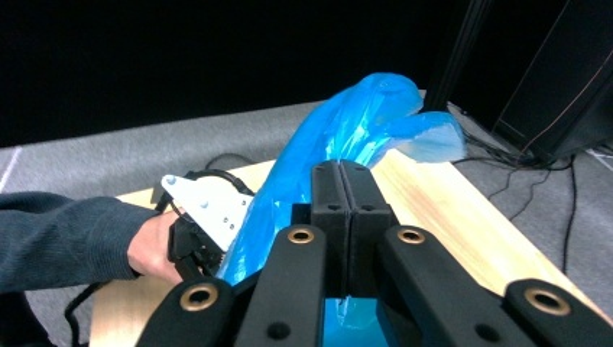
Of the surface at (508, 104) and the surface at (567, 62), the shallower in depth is the surface at (567, 62).
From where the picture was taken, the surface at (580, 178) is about 1.45 meters away.
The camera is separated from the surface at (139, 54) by 1.15 meters.
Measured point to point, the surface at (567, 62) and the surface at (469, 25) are 0.38 meters apart.
